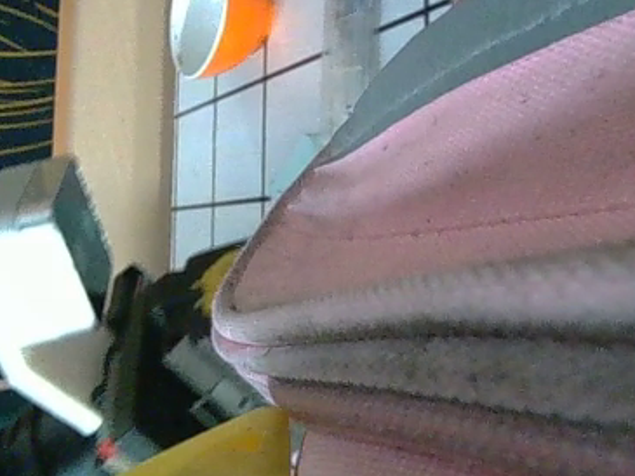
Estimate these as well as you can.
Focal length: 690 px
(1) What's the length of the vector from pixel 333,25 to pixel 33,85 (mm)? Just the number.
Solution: 418
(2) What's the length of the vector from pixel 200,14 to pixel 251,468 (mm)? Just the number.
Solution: 565
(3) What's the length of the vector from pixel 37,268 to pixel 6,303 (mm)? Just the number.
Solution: 13
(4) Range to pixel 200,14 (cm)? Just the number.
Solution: 58.7
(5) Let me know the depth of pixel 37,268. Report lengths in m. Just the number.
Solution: 0.179
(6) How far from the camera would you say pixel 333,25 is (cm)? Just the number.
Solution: 47.6
